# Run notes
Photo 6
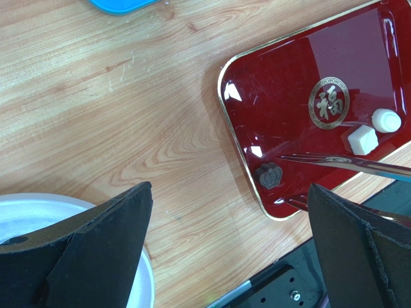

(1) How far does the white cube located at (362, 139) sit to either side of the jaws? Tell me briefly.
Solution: I'd say 14.4 cm to the right.
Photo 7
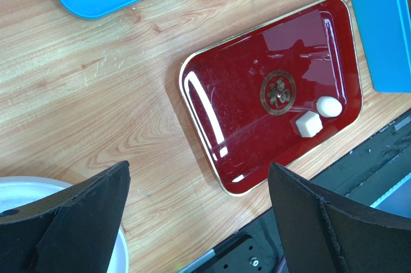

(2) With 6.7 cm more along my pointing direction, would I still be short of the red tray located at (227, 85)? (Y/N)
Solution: Y
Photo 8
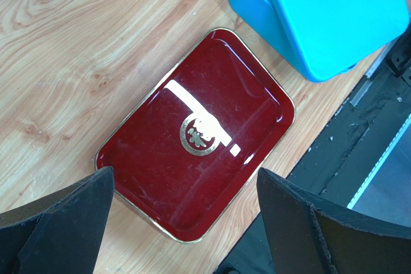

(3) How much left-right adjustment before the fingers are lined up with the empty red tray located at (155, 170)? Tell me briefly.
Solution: 3.8 cm to the left or so.
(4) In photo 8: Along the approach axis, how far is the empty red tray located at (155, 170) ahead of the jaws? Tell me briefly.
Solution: 9.3 cm forward.
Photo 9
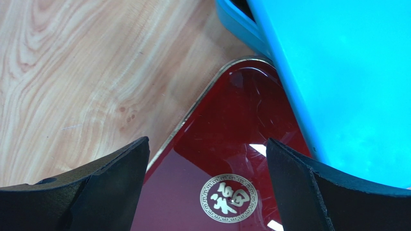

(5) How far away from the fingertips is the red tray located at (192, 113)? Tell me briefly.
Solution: 4.2 cm from the fingertips.
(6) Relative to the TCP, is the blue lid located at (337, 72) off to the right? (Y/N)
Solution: Y
